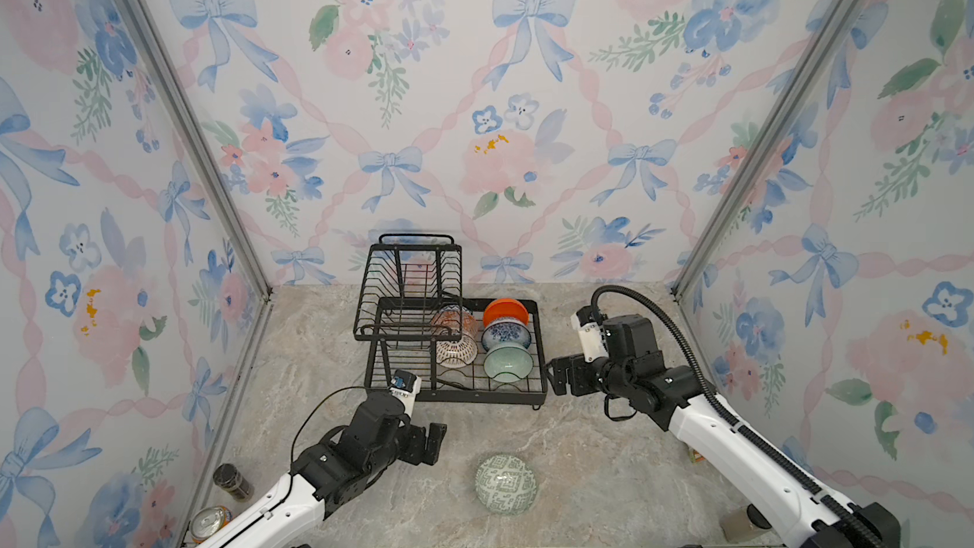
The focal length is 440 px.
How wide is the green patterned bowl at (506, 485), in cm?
11.1
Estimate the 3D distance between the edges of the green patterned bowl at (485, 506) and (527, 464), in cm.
11.6
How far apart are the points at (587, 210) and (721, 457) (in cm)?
72.6
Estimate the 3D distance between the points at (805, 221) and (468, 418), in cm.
77.1
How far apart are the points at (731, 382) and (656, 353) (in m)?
0.60
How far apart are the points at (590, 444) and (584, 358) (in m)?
0.30
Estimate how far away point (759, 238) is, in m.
0.96
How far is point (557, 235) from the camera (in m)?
1.14
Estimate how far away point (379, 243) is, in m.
0.97
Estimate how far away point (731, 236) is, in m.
1.07
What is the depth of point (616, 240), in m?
1.15
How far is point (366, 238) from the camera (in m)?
1.14
